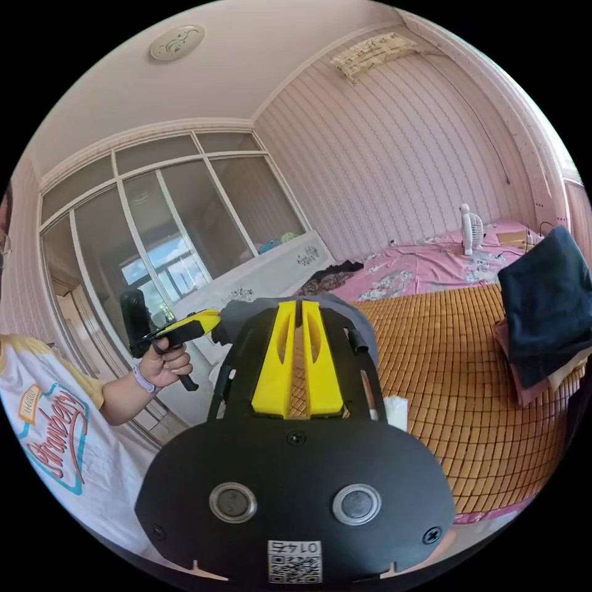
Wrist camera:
So which is further, the spot at pixel column 296, row 274 or the spot at pixel column 193, row 343?
=> The spot at pixel column 296, row 274
How far away from the viewer does the spot at pixel column 172, row 171 sit? Report lengths in m.
=> 1.19 m
Could you check which is nearer to the camera, the spot at pixel column 166, row 393 or the spot at pixel column 398, row 214?
=> The spot at pixel column 166, row 393
The spot at pixel column 328, row 190 — depth? Report lengths in m.
=> 1.71 m
How far into the scene is the spot at pixel column 409, row 197, counting from the camera? Report lengths in m.
=> 1.27 m
Give an estimate of the distance between the spot at pixel column 409, row 197 and the spot at pixel column 193, row 343. Report lengths in m.
=> 2.27 m
I need the actual distance from the spot at pixel column 296, row 274 to the spot at pixel column 398, row 214, not the on-screen one. Report lengths in m.
=> 1.21 m
How far from the spot at pixel column 328, row 190 is the spot at pixel column 166, row 393? Report lengths in m.
=> 2.47 m
